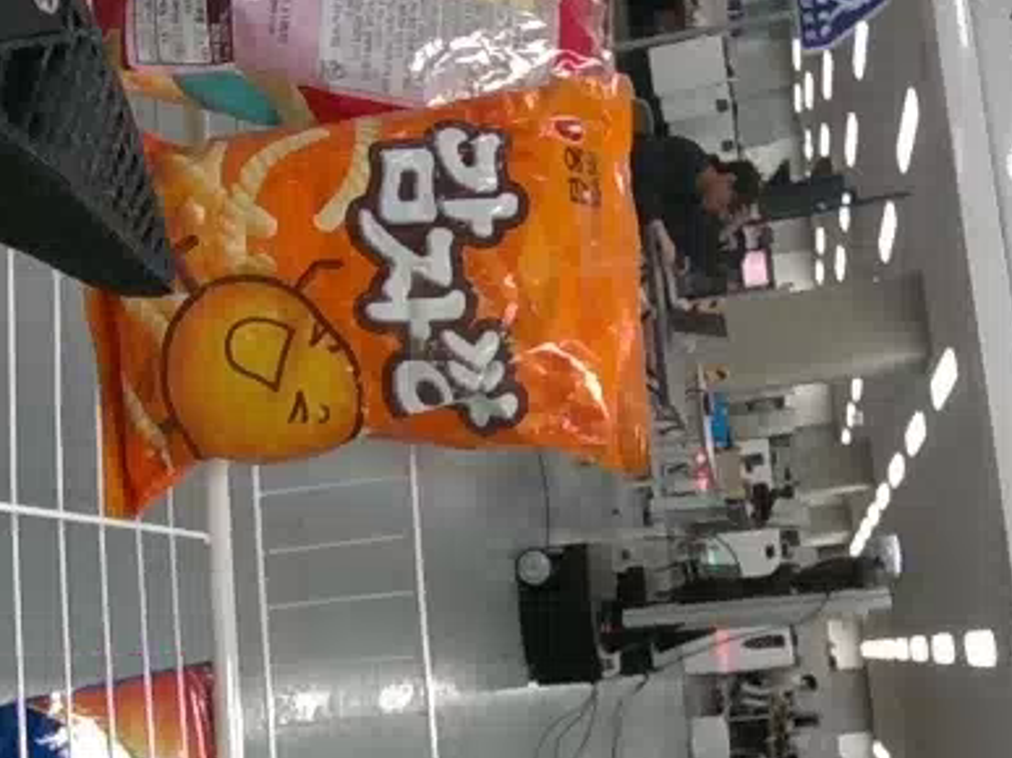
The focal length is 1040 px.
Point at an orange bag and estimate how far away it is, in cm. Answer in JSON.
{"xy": [401, 275], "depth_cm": 39.7}
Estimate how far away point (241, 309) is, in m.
0.39
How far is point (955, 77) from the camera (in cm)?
41.9
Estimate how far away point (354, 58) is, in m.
0.42
